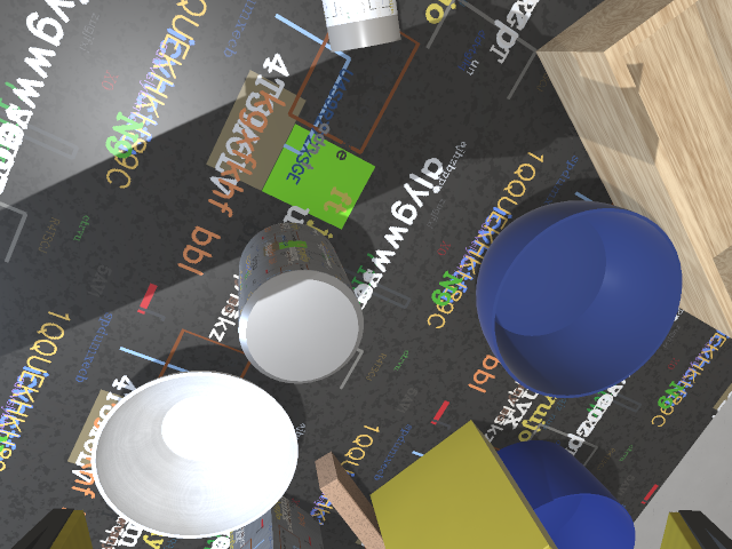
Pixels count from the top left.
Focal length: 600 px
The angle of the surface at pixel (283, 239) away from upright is 0 degrees.
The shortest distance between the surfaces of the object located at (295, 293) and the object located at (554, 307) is 9.8 cm.
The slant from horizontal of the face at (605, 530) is 86 degrees.
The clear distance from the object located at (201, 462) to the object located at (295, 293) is 4.0 cm.
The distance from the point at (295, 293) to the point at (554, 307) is 25.7 cm.
